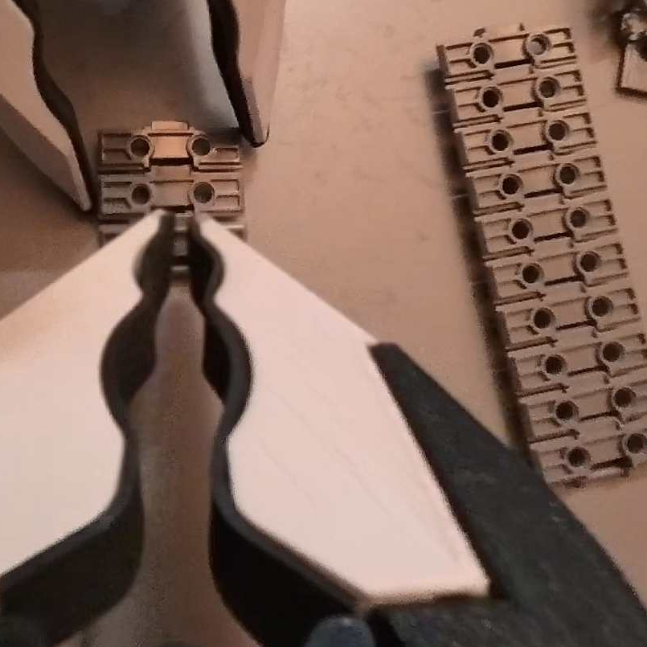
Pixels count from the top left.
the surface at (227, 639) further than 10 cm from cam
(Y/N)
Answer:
Y
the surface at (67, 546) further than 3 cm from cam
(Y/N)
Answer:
Y
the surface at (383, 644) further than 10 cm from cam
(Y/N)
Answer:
N
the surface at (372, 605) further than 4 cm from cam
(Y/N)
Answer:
Y
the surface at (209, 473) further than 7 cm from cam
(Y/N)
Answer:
Y
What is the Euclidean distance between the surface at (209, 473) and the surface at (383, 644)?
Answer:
11.2 cm
